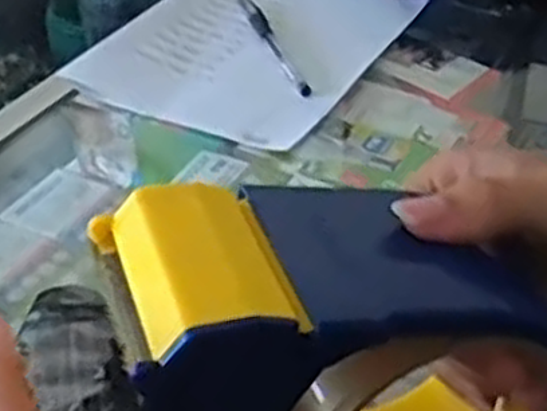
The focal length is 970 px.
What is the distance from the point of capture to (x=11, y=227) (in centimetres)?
65.4

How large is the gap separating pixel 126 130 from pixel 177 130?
4.1 centimetres

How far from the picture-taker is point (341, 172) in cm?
58.4

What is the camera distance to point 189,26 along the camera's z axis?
73.3 centimetres

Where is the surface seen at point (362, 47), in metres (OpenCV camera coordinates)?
(0.066, -0.116, 0.706)

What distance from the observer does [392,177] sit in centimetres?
59.4

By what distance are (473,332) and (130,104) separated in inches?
17.41

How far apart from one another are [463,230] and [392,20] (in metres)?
0.508

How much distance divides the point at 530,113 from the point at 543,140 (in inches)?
1.06

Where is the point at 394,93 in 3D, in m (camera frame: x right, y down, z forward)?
(0.086, -0.079, 0.679)

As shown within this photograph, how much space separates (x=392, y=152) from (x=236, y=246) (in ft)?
1.281

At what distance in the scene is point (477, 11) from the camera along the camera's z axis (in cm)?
83.6

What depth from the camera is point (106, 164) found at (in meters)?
0.682

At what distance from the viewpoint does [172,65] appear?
2.266ft

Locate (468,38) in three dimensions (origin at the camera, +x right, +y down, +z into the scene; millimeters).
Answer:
(175, -150, 853)

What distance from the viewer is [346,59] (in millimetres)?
692

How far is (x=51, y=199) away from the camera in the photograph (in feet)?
2.230
